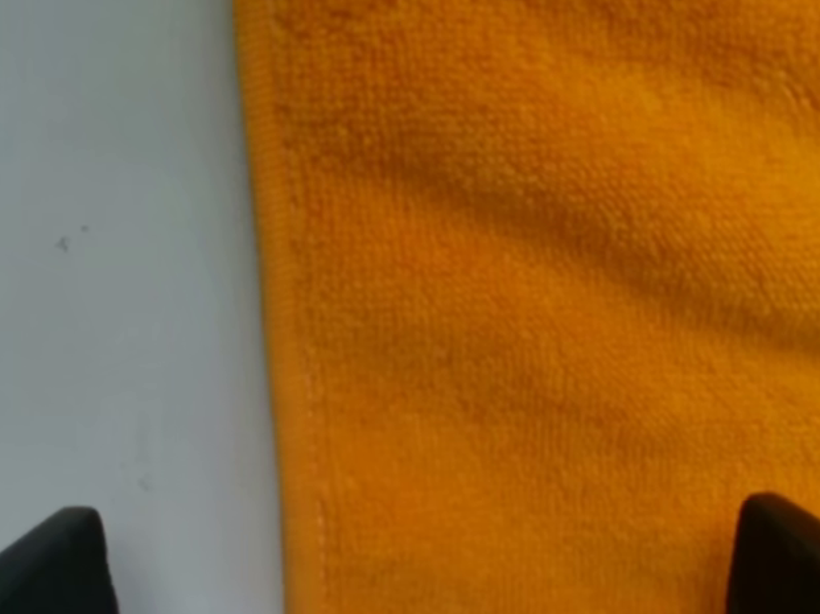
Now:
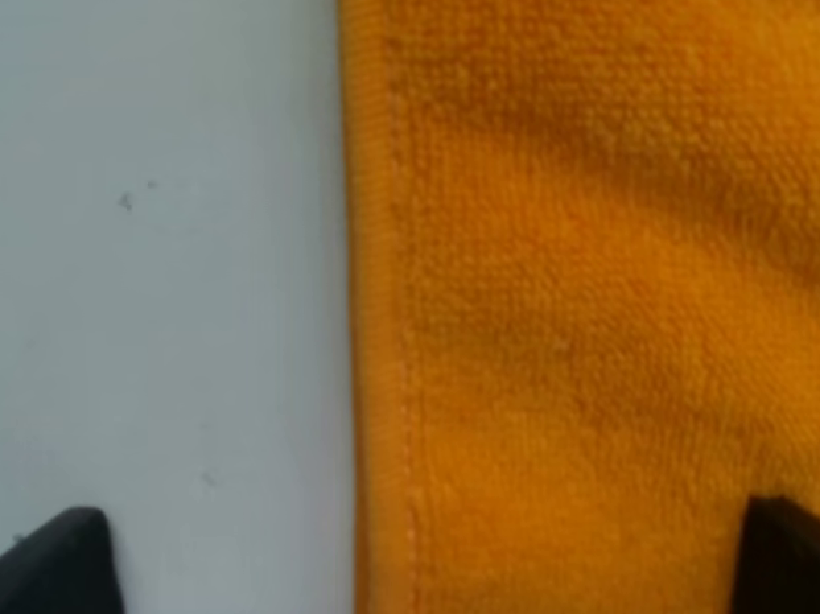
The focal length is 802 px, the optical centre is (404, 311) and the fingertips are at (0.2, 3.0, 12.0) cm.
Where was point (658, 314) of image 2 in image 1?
[518, 324]
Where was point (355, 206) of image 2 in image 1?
[261, 243]
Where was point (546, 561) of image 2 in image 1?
[440, 541]
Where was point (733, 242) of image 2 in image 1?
[577, 262]
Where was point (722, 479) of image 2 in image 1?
[588, 466]
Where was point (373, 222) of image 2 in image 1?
[275, 256]
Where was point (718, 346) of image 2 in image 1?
[570, 349]
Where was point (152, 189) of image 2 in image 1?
[84, 231]
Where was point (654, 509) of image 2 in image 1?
[532, 493]
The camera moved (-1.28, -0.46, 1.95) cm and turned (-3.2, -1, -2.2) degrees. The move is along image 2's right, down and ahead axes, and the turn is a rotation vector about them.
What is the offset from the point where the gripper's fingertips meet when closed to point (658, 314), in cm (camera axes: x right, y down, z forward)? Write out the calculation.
Same point in image 1: (518, 324)
Lens distortion: small
Without the rotation = (518, 324) rotated by (3.2, 1, 2.2) degrees = (533, 284)
Shift in x = 533 - 658 = -125 px
Pixels from centre = 533 - 404 = 129 px
Depth = (focal length * move right - pixels from centre * move ahead) / shift = (802 * (-1.28) - 129 * 1.95) / (-125) = (-1026.56 - 251.55) / (-125) = -1278.11 / (-125) = 10.2 cm
Right of the camera = (x - centre x) * depth / focal length = (658 - 404) * 10.2 / 802 = 3.2 cm
Down from the camera = (y - centre y) * depth / focal length = (314 - 311) * 10.2 / 802 = 0.0 cm
Offset = (right, down, depth) - fingertips = (3.2, 0.0, 10.2) - (0.2, 3.0, 12.0) = (3.0, -3.0, -1.8) cm
Is that point where the fingertips would close? no
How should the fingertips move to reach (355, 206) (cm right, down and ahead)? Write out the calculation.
Same point in image 1: (261, 243)
Lens distortion: small
Without the rotation = (261, 243) rotated by (3.2, 1, 2.2) degrees = (278, 193)
Shift in x = 278 - 355 = -77 px
Pixels from centre = 278 - 404 = -126 px
Depth = (focal length * move right - pixels from centre * move ahead) / shift = (802 * (-1.28) - (-126) * 1.95) / (-77) = (-1026.56 - (-245.7)) / (-77) = -780.86 / (-77) = 10.1 cm
Right of the camera = (x - centre x) * depth / focal length = (355 - 404) * 10.1 / 802 = -0.6 cm
Down from the camera = (y - centre y) * depth / focal length = (206 - 311) * 10.1 / 802 = -1.3 cm
Offset = (right, down, depth) - fingertips = (-0.6, -1.3, 10.1) - (0.2, 3.0, 12.0) = (-0.8, -4.3, -1.9) cm
Is that point where the fingertips would close? no
